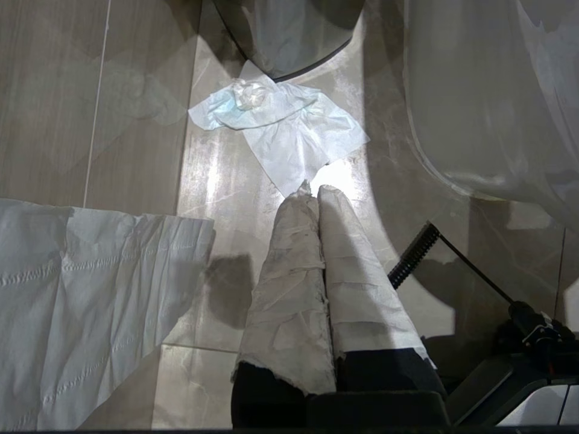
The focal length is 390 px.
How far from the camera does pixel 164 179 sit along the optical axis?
0.566m

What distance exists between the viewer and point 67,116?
32.3 centimetres

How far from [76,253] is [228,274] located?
18.61 inches

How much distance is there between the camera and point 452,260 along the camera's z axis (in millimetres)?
651

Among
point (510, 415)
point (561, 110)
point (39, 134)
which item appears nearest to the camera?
point (561, 110)

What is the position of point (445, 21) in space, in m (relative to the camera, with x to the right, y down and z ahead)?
(0.203, -0.258, 0.518)

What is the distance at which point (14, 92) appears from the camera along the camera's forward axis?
0.261 metres

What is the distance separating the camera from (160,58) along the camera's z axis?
1.625ft

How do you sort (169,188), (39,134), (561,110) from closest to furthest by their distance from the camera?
(561,110), (39,134), (169,188)

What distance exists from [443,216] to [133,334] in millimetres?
548

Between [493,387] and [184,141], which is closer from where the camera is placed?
[493,387]

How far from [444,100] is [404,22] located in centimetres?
19.9

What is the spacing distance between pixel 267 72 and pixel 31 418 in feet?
1.819

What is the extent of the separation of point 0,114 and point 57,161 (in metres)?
0.069

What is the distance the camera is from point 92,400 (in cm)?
19.6

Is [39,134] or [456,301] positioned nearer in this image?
[39,134]

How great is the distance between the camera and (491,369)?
0.432 meters

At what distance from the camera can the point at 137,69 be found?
16.97 inches

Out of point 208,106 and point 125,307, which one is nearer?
point 125,307

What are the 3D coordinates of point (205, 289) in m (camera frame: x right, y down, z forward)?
(-0.139, 0.116, 0.622)

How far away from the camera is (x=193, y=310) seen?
617 mm

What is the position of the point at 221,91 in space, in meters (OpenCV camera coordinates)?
(-0.114, -0.206, 0.633)

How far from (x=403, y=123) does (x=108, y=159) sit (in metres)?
0.465
